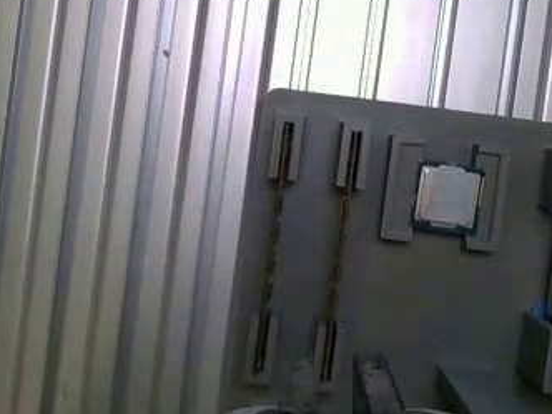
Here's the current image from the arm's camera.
What's the camera's distance to the point at (x=366, y=188)?
[1] 178 millimeters
[2] 364 millimeters
[2]
How far does the point at (x=288, y=178) lie from the point of view of this shot?
[1] 209 millimeters
[2] 619 millimeters
[3] 360 millimeters
[3]
What distance is the point at (x=388, y=39) from the camera at?
[1] 115 millimeters
[2] 366 millimeters
[3] 205 millimeters
[2]
Estimate depth: the point at (x=15, y=325).
[1] 643 millimeters
[2] 135 millimeters
[3] 227 millimeters
[4] 382 millimeters
[4]
the depth at the point at (x=524, y=295)?
[1] 954 millimeters
[2] 229 millimeters
[3] 369 millimeters
[4] 593 millimeters
[3]
What distance separates the point at (x=524, y=295) from the point at (x=288, y=178)?
[1] 75 millimeters
[2] 148 millimeters
[3] 576 millimeters
[4] 292 millimeters
[2]
